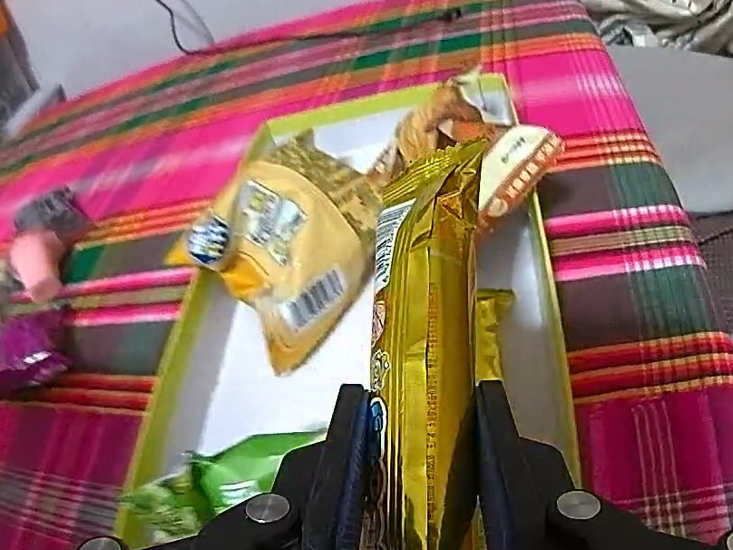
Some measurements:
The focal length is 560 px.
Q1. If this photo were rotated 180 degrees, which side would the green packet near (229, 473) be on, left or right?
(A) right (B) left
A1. A

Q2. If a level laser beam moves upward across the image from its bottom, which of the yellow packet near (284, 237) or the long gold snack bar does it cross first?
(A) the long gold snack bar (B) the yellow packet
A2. A

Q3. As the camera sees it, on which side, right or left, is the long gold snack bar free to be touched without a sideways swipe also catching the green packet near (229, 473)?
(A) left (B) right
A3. B

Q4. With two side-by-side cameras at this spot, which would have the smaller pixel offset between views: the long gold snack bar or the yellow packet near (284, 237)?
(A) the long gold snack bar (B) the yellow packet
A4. B

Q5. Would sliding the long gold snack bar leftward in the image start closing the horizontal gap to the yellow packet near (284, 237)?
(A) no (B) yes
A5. B

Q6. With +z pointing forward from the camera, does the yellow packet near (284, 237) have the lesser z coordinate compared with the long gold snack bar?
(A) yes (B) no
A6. B

